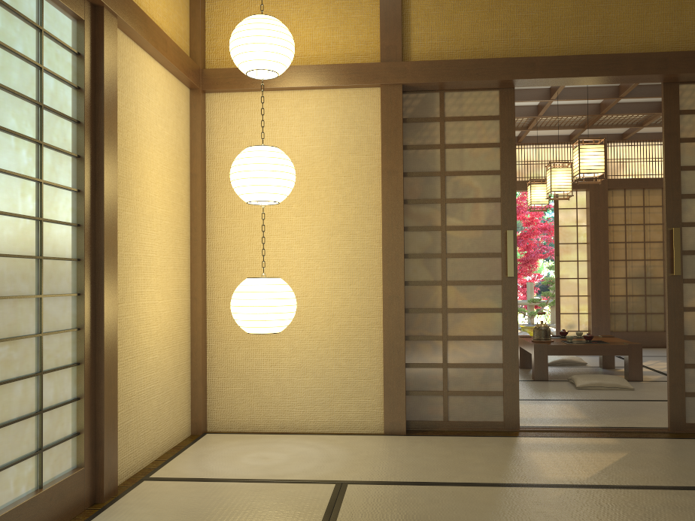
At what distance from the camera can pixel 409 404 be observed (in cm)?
438

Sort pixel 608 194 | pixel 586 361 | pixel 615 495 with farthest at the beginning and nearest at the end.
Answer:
1. pixel 608 194
2. pixel 586 361
3. pixel 615 495

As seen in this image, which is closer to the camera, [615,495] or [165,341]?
[615,495]

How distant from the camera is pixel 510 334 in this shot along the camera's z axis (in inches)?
170

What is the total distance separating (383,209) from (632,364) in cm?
340

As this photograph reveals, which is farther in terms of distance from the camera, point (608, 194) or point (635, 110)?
point (608, 194)

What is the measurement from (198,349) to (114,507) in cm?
149

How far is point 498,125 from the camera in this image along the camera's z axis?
437 centimetres

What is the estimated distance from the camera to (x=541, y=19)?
167 inches

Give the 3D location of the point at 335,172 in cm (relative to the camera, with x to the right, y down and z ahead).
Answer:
(-8, -57, 434)

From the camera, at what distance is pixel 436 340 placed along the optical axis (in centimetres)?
436

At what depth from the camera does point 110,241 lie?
3.06 metres

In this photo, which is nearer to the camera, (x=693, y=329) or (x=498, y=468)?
(x=498, y=468)

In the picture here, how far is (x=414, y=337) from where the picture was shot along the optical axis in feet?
14.4

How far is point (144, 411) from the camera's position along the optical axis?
3543 mm

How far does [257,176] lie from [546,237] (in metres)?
9.79

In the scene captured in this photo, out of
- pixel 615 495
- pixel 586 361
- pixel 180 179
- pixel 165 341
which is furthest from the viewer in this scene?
pixel 586 361

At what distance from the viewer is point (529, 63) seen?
4.17 metres

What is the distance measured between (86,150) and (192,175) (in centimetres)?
140

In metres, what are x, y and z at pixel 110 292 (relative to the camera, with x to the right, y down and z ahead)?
(-1.08, 0.14, 3.07)

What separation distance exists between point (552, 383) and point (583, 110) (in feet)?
11.5

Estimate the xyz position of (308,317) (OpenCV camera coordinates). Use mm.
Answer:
(-251, 371, 4325)

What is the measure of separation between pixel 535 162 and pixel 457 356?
584 centimetres
